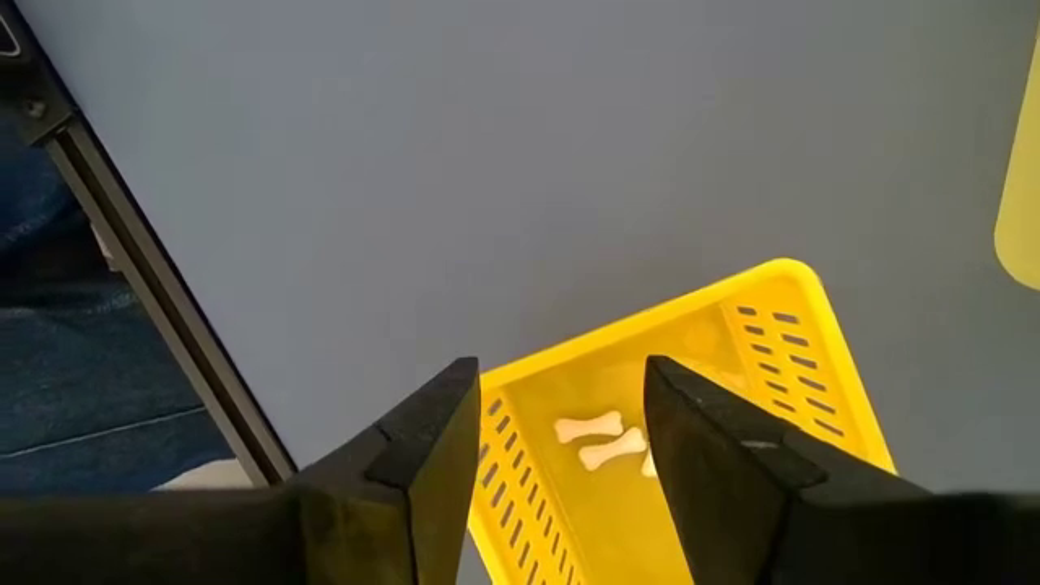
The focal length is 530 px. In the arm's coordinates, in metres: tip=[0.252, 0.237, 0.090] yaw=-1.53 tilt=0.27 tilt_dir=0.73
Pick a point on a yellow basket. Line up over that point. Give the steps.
Yellow basket: pixel (572, 527)
Going straight down, the gripper lands at: (581, 343)
Offset right in the image ≈ -0.006 m
Offset up in the image ≈ -0.090 m
Image right, in the arm's axes = (cos(yaw), sin(yaw)) = (cos(-1.53), sin(-1.53)) = (0.041, -0.999)
Image up, in the arm's axes = (-sin(yaw), cos(yaw)) = (0.999, 0.041)
Move = offset right * image right + offset up * image up = -0.006 * (0.041, -0.999) + (-0.090) * (0.999, 0.041) = (-0.090, 0.002) m
Goal = tip + move = (0.252, 0.237) + (-0.090, 0.002) = (0.162, 0.239) m
Distance to move = sqrt((-0.090)^2 + 0.002^2) = 0.090 m
Lined up to begin with (within 0.02 m)? 0.090 >= 0.02, so no
